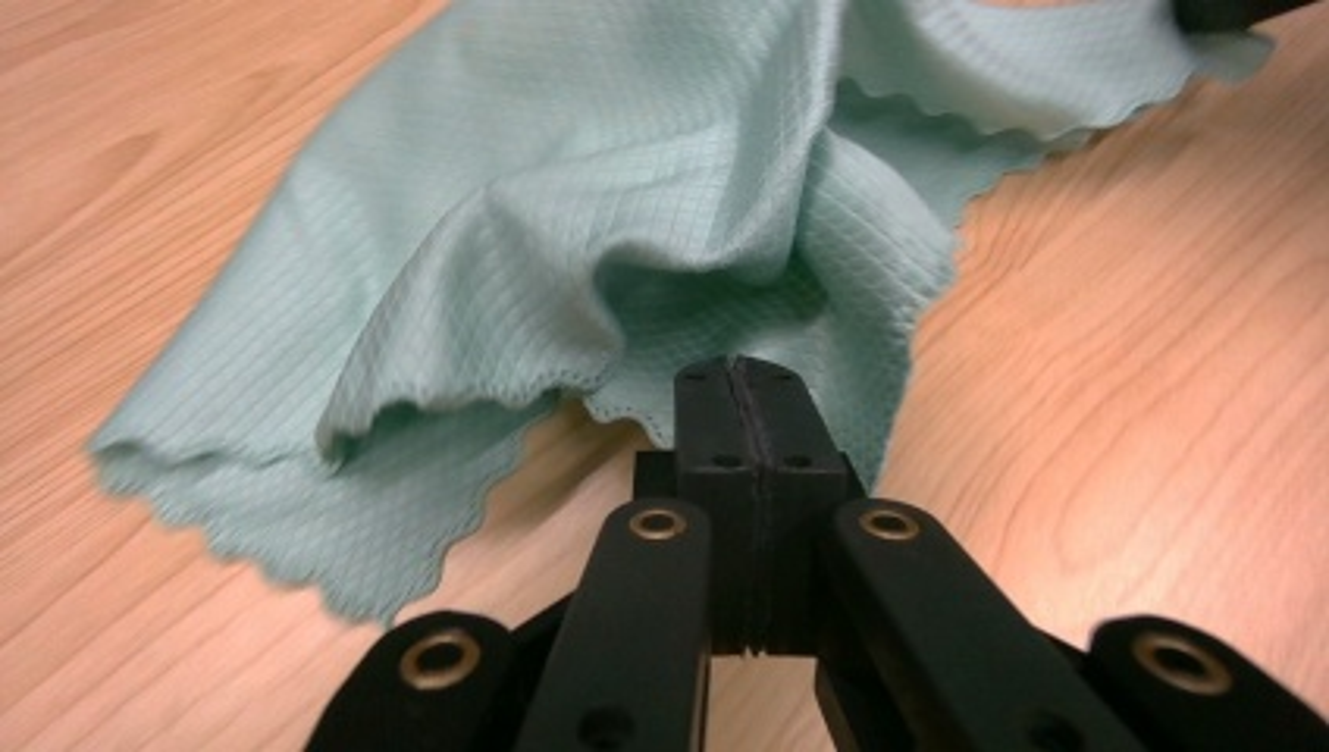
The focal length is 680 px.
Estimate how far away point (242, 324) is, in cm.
13.4
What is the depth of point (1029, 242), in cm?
15.8
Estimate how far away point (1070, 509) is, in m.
0.13
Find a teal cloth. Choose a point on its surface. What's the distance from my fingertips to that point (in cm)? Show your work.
Where the fingertips would meet: pixel (722, 421), depth ≈ 11.4 cm
Teal cloth: pixel (625, 189), depth ≈ 12.4 cm
Forward = object depth - fingertip depth = 12.4 - 11.4 = 1.0 cm
Right of the fingertips ≈ -1.7 cm
Down from the fingertips ≈ -4.2 cm
Straight-line distance = √(forward² + right² + down²) = √(1.0² + (-1.7)² + (-4.2)²) = 4.6 cm
